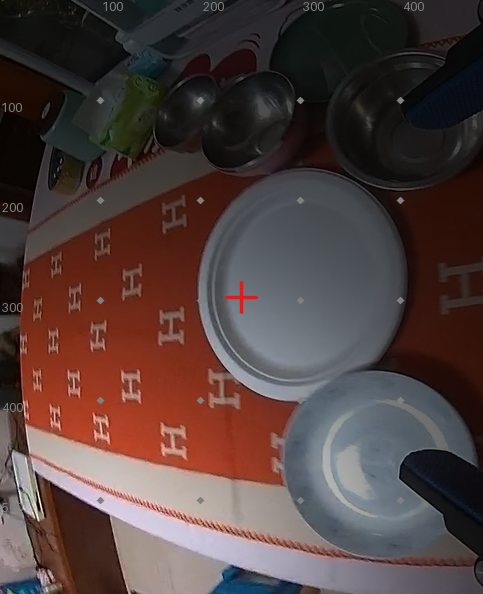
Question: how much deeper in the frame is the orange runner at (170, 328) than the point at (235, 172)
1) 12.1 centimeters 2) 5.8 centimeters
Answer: 1) 12.1 centimeters

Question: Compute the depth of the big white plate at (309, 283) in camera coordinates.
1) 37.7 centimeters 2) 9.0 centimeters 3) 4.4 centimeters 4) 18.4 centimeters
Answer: 1) 37.7 centimeters

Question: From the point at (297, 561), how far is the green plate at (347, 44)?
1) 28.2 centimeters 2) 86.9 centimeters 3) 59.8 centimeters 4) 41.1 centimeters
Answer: 3) 59.8 centimeters

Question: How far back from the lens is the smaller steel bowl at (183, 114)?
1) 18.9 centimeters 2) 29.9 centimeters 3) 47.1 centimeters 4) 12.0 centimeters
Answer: 3) 47.1 centimeters

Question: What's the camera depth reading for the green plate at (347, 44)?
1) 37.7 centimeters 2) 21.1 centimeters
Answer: 1) 37.7 centimeters

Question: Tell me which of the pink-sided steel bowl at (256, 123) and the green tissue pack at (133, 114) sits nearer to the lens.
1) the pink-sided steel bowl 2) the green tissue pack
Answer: 1) the pink-sided steel bowl

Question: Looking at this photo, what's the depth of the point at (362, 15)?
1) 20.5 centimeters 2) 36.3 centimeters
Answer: 2) 36.3 centimeters

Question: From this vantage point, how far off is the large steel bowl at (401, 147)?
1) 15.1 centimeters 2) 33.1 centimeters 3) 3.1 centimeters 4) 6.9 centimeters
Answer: 2) 33.1 centimeters

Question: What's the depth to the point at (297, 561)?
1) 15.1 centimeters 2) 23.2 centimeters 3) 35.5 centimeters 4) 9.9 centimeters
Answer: 3) 35.5 centimeters

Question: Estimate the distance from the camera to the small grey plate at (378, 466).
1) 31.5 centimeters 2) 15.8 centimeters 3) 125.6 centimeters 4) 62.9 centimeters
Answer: 1) 31.5 centimeters

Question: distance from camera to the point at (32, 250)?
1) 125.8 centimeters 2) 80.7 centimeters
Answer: 2) 80.7 centimeters

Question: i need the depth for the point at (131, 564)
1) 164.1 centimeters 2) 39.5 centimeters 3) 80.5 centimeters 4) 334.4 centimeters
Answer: 1) 164.1 centimeters

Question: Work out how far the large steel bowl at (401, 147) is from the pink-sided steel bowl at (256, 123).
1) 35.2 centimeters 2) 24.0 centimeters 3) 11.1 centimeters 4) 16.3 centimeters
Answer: 4) 16.3 centimeters

